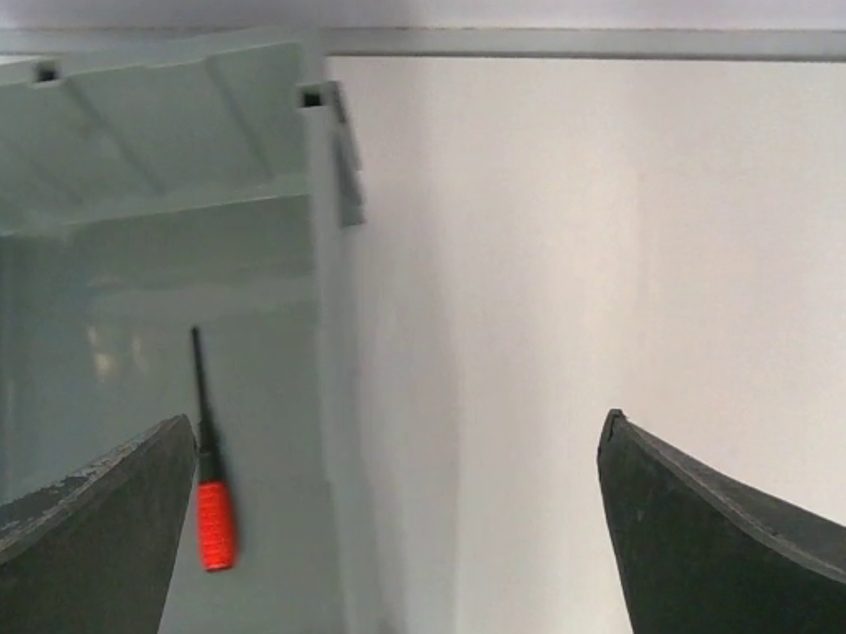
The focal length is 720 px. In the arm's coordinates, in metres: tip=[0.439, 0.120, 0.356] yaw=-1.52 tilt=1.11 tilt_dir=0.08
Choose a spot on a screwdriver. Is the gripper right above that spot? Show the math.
Screwdriver: at (212, 489)
Going straight down, the gripper lands at: (432, 484)
Offset right in the image: about -0.143 m
Offset up in the image: about -0.004 m
Image right, in the arm's axes = (cos(yaw), sin(yaw)) = (cos(-1.52), sin(-1.52)) = (0.051, -0.999)
Image up, in the arm's axes = (-sin(yaw), cos(yaw)) = (0.999, 0.051)
Move = offset right * image right + offset up * image up = -0.143 * (0.051, -0.999) + (-0.004) * (0.999, 0.051) = (-0.011, 0.143) m
Target = tip + move = (0.439, 0.120) + (-0.011, 0.143) = (0.428, 0.263) m
Length of the move = sqrt((-0.011)^2 + 0.143^2) = 0.143 m
Lined up (within 0.02 m)? 0.143 >= 0.02, so no
